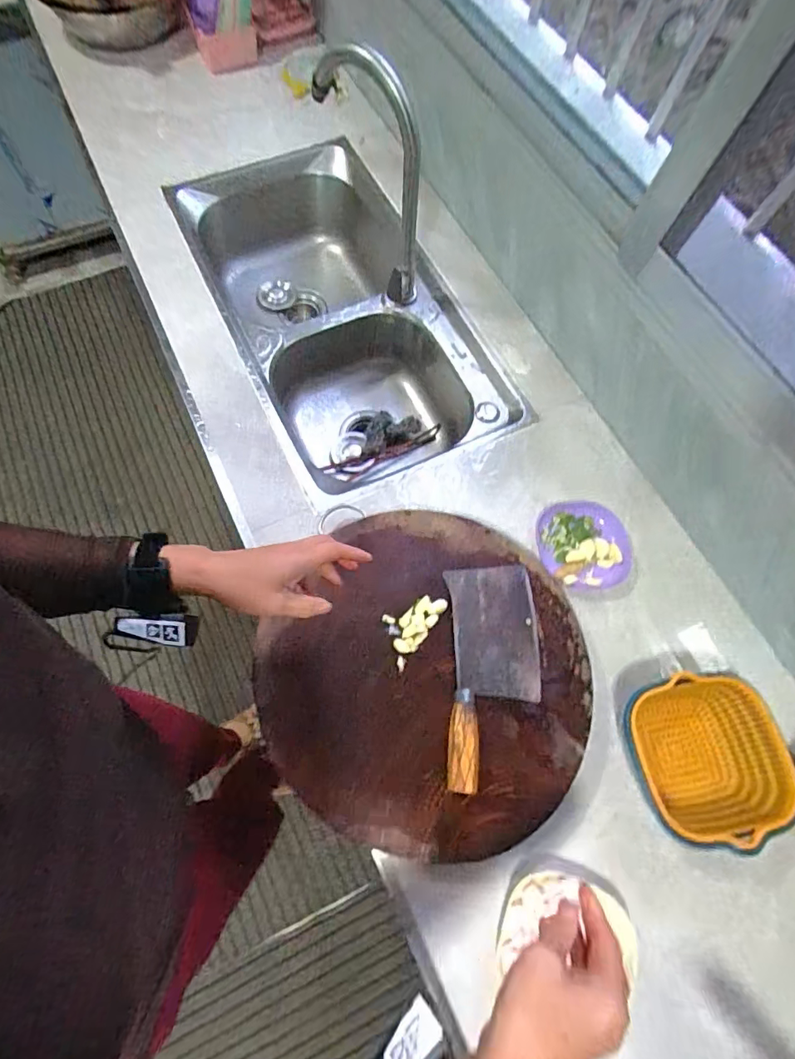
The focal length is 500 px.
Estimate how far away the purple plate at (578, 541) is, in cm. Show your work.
Opposite edges: (536, 545), (631, 545)
Real span ~ 13.8 cm
Apparent span = 631 - 536 = 95 px
Distance = focal length * real span / apparent span = 500 * 13.8 / 95 = 72.6 cm
